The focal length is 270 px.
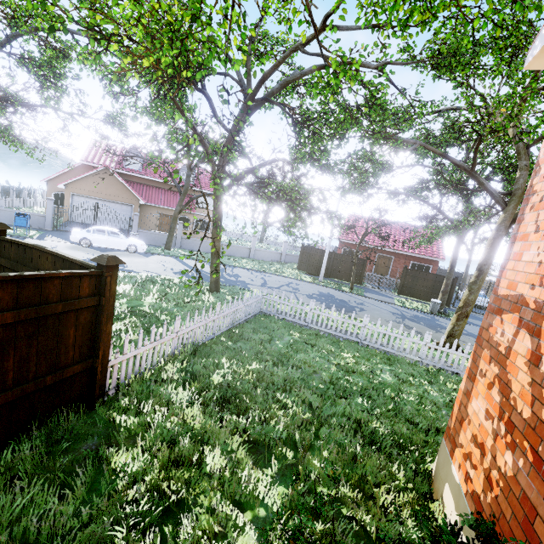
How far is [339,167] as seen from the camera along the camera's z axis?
1883cm

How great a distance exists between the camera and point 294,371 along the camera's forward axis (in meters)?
6.57

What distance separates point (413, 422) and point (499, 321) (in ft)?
10.5

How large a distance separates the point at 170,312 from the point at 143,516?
6.69 meters

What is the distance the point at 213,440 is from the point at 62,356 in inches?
97.1

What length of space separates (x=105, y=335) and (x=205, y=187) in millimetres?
33071

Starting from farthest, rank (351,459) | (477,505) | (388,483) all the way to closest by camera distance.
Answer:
(351,459) → (388,483) → (477,505)

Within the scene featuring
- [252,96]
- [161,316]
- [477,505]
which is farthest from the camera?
[252,96]

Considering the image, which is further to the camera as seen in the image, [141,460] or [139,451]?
[139,451]

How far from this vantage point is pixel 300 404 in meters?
5.43

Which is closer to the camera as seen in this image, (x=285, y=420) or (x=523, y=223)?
(x=523, y=223)

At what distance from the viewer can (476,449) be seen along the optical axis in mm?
3293

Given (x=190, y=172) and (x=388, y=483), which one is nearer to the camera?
(x=388, y=483)

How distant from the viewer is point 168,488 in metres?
3.46

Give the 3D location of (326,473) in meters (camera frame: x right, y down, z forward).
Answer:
(0.51, 1.87, 2.53)

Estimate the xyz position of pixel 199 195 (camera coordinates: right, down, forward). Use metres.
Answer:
(-6.10, -6.38, 22.81)

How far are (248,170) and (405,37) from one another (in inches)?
257

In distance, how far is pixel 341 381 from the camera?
22.5 ft

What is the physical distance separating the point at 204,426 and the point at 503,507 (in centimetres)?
376

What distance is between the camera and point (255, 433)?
4410 millimetres

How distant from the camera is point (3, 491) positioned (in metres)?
2.87

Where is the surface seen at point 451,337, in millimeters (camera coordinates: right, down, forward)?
(7554, 2768, 11430)

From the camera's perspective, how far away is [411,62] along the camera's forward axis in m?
11.1
